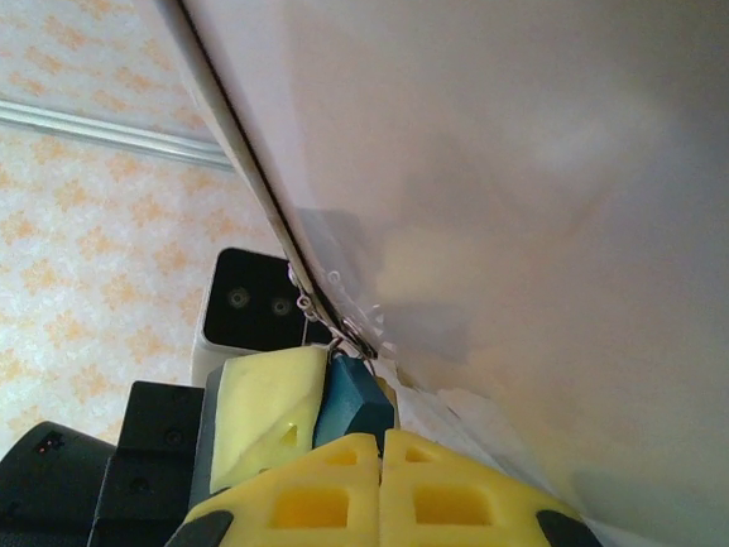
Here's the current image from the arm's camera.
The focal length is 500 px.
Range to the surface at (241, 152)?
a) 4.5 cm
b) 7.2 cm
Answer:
b) 7.2 cm
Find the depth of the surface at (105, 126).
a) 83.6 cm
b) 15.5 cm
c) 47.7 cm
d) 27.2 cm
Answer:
a) 83.6 cm
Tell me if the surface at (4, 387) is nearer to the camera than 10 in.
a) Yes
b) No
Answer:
b) No
